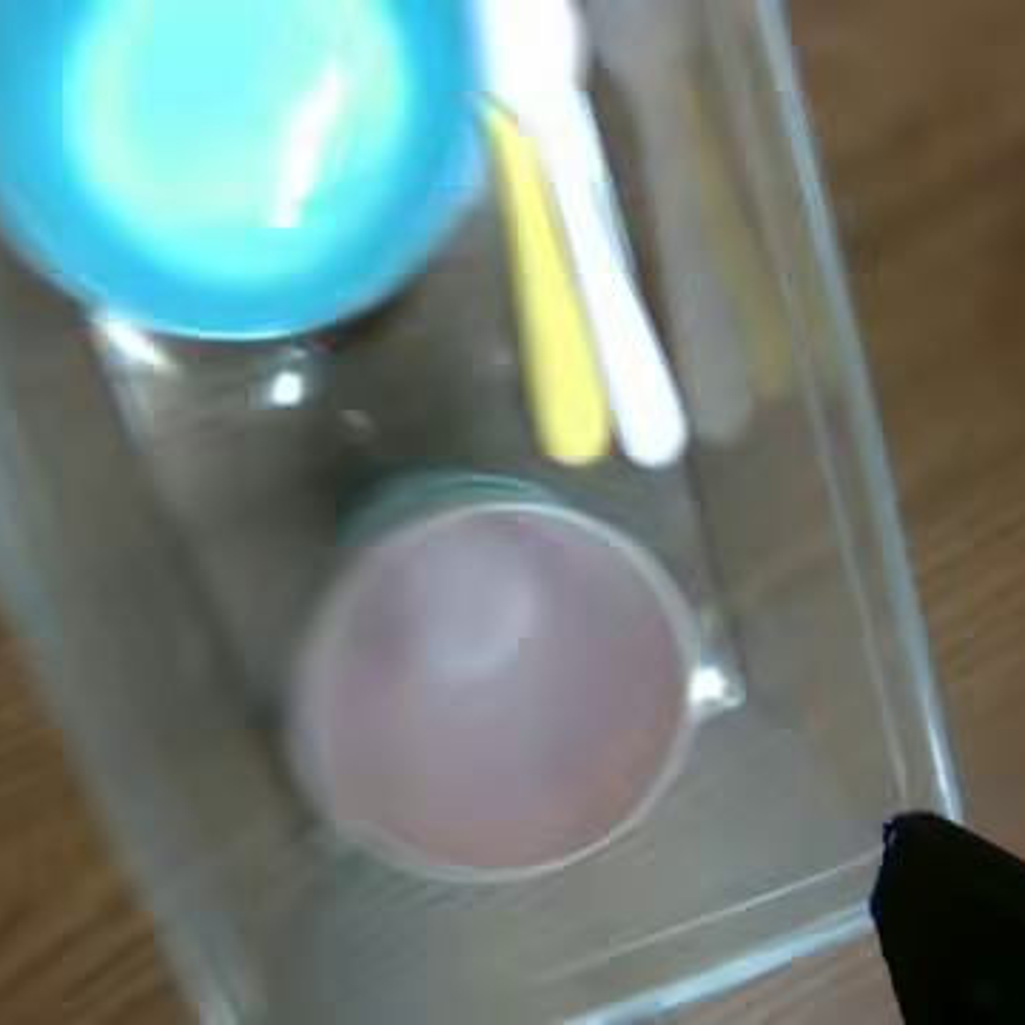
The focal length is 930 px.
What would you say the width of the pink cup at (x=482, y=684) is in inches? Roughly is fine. 3 inches.
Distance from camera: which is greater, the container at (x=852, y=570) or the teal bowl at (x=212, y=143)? The container.
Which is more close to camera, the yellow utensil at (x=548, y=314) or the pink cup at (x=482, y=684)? The pink cup.
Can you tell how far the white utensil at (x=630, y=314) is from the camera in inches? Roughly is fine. 11 inches.
